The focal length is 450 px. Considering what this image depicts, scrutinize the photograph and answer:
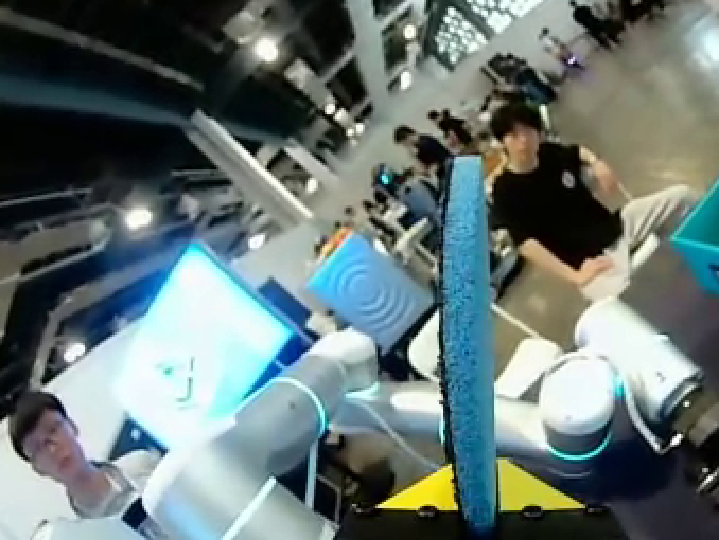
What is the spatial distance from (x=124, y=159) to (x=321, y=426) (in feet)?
18.817

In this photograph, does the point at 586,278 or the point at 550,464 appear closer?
the point at 550,464

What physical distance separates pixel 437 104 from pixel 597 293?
20.171ft

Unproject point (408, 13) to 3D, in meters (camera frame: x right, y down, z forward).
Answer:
(0.560, -4.387, 6.746)

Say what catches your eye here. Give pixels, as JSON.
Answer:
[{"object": "insole", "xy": [465, 308]}]

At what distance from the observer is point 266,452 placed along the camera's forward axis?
1.430ft

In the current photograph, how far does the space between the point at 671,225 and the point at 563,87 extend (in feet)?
20.415

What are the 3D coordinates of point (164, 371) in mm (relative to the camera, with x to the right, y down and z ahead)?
(-1031, 486, 2109)

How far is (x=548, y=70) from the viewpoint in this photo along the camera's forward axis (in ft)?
21.249

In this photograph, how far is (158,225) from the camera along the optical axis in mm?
6298

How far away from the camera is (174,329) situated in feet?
6.752

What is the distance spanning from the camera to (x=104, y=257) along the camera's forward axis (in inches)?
209.90

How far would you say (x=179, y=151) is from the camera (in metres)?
6.065

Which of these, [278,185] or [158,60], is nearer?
[158,60]

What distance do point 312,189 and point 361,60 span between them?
7.645 feet

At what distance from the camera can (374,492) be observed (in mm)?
3021

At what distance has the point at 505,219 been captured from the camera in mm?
1754

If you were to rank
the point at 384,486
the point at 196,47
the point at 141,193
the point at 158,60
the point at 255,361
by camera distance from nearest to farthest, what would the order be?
the point at 255,361 < the point at 384,486 < the point at 158,60 < the point at 196,47 < the point at 141,193
